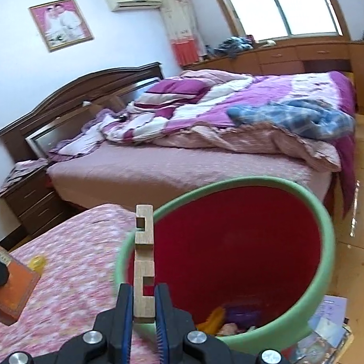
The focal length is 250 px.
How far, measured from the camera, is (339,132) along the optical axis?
23.30 inches

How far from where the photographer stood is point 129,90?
2.663 m

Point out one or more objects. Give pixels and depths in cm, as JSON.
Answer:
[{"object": "notched wooden block", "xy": [144, 267], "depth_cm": 11.9}, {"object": "green-rimmed red bin", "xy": [240, 239], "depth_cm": 37.2}]

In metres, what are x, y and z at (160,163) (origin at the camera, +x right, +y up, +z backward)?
(-0.080, 0.072, -0.949)

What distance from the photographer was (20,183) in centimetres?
160.8

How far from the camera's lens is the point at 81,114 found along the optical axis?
219.9 cm

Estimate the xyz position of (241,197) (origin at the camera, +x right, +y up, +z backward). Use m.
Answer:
(0.086, -0.020, -0.347)

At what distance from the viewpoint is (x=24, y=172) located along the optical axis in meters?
1.679

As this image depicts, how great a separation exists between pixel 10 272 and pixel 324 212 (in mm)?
294

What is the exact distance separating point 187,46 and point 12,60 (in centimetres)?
229.7

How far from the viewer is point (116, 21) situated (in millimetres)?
2537

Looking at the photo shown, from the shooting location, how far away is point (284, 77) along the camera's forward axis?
1.730m

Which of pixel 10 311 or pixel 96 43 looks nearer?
pixel 10 311

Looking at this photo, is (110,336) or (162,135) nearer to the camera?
(110,336)

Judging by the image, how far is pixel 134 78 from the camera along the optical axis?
8.971 ft

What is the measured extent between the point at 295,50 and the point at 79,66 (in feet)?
7.724

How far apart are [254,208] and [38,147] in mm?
2089

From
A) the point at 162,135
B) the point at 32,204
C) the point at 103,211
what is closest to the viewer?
the point at 103,211
